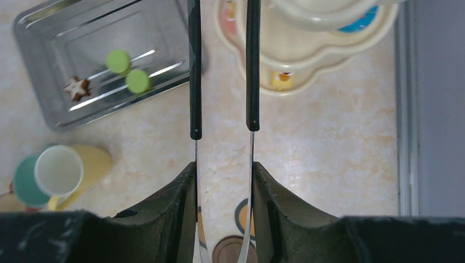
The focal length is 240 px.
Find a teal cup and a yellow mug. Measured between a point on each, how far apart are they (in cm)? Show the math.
Teal cup: pixel (29, 194), depth: about 42.8 cm
Yellow mug: pixel (72, 165), depth: about 40.9 cm
Gap in the image plane: about 10.7 cm
Depth gap = 42.8 - 40.9 = 1.9 cm
Straight-line distance = sqrt(gap in the image plane^2 + depth gap^2) = sqrt(10.7^2 + 1.9^2) = 10.9 cm
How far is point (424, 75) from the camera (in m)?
0.436
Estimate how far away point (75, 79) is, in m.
0.471
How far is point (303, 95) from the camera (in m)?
0.449
